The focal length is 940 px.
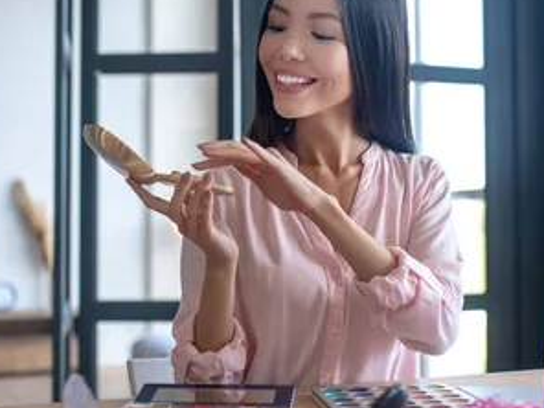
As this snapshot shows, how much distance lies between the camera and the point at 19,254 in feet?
21.5

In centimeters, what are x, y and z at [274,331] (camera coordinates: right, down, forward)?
(0, 20, 151)

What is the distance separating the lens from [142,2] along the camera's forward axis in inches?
125

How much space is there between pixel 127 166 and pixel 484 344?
3.09m

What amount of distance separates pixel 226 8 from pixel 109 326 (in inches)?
47.4

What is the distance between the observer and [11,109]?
6577mm

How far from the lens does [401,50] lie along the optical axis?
5.13ft

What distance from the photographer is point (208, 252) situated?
4.57ft

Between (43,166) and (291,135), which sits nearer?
(291,135)

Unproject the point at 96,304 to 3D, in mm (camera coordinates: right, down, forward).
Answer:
(-611, 348, 3287)

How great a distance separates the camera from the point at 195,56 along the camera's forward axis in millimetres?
3326

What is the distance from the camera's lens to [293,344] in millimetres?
1510

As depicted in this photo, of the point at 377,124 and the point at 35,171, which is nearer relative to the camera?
the point at 377,124

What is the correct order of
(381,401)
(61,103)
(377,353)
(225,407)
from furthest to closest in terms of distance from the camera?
(61,103)
(377,353)
(225,407)
(381,401)

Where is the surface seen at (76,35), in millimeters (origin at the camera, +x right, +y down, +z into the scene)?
(-1282, -1101, 6133)

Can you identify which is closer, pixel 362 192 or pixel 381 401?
pixel 381 401

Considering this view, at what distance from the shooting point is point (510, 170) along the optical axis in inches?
163

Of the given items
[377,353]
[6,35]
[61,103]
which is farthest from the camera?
[6,35]

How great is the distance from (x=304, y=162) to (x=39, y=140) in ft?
17.3

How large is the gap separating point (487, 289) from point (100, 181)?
1797 millimetres

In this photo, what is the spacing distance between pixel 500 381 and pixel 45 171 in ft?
18.3

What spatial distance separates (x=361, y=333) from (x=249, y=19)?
7.59 feet

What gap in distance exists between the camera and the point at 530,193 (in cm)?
417
